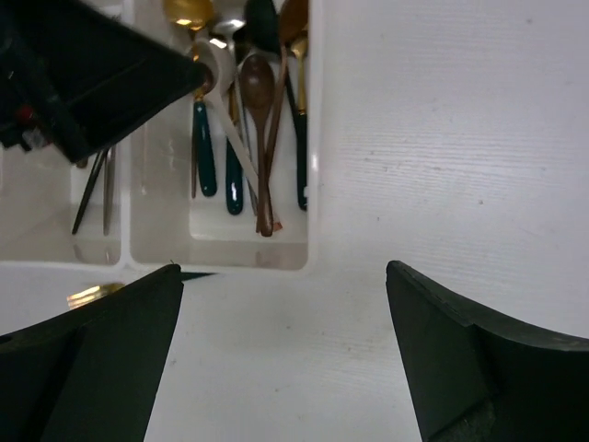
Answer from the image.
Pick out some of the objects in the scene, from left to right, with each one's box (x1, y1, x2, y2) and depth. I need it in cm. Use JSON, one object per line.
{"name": "white plastic cutlery tray", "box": [0, 0, 323, 273], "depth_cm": 29.7}
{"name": "brown wooden spoon", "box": [240, 54, 275, 238], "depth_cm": 31.5}
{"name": "brown wooden spoon", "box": [266, 0, 309, 175], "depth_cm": 28.3}
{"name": "gold spoon", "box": [290, 31, 308, 115], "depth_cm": 31.1}

